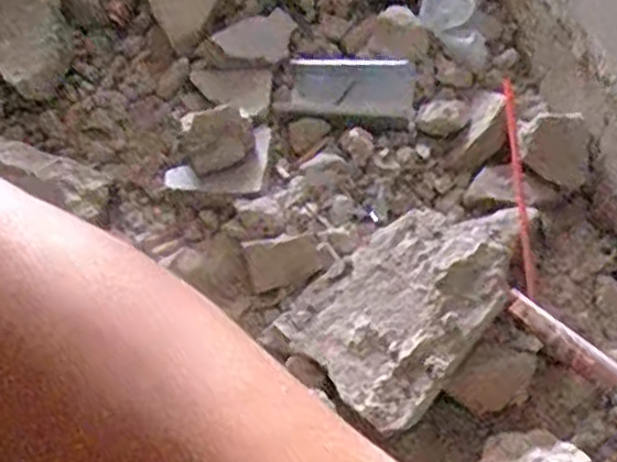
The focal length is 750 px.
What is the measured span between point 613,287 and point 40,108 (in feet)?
2.07

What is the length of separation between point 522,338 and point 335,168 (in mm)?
260

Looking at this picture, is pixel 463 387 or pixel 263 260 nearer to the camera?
pixel 463 387

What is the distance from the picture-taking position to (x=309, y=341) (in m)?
0.65

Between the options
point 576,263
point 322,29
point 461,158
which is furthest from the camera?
point 322,29

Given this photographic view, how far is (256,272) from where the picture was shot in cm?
70.5

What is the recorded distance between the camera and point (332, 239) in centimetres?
71.9

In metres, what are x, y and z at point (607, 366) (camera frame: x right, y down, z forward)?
(0.259, 0.118, 0.646)

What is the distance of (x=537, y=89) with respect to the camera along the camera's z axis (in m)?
0.81

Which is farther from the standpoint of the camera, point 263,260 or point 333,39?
point 333,39

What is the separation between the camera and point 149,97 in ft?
2.91

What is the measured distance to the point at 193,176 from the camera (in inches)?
30.08

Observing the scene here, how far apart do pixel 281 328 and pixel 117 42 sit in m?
0.35

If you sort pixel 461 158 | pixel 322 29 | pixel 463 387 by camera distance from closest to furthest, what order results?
pixel 463 387 < pixel 461 158 < pixel 322 29

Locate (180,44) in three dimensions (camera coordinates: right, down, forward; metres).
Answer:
(-0.143, -0.208, 0.843)

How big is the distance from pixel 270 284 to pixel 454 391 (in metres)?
0.20

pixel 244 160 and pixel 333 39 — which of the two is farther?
pixel 333 39

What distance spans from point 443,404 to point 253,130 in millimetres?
344

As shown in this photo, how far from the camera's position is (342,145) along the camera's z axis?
78.5 centimetres

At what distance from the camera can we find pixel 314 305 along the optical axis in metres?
0.67

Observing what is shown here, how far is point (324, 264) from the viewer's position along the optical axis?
2.255ft

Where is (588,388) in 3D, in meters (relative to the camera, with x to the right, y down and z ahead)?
(0.240, 0.135, 0.637)

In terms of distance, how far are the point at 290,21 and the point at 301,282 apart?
0.35m
